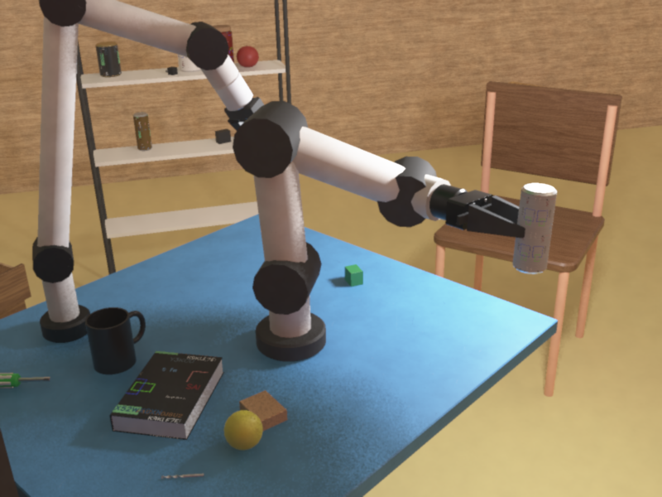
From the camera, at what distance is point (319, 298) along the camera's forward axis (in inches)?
59.26

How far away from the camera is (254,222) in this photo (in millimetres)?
1855

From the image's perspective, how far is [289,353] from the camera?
1.29 m

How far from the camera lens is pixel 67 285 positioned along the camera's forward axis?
4.443 feet

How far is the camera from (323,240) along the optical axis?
1751 millimetres

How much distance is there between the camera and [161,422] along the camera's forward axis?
1.12 meters

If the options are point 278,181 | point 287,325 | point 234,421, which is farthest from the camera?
point 287,325

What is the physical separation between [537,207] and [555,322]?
36.1cm

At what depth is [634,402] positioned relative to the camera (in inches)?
89.82

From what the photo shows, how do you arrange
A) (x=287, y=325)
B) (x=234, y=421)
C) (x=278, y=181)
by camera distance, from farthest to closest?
1. (x=287, y=325)
2. (x=278, y=181)
3. (x=234, y=421)

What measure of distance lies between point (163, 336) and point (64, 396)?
0.22 metres

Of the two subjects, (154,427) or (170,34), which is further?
(170,34)

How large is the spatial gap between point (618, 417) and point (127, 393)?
158.7cm

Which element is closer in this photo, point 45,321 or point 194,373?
point 194,373

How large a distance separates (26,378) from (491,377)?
780mm

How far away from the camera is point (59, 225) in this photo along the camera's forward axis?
130.1cm

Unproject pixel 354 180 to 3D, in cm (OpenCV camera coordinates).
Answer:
(3.9, -11.2, 124.7)

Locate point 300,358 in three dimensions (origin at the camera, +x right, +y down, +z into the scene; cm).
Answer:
(-5.3, 19.1, 130.3)

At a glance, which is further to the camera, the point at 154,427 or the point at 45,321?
the point at 45,321

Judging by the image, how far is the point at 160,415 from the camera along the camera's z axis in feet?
3.71

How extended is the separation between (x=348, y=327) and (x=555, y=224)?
3.896 ft

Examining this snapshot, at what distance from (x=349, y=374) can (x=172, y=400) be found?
0.30 meters

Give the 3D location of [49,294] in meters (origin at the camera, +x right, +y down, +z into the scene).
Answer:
(-0.509, 0.083, 1.351)
